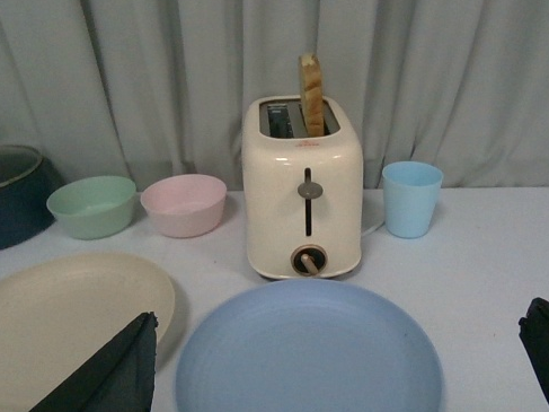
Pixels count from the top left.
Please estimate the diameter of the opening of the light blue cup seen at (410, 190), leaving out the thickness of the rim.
7.3cm
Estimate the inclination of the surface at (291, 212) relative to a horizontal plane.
89°
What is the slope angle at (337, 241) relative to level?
88°
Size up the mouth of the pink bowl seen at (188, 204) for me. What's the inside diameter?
10.9cm
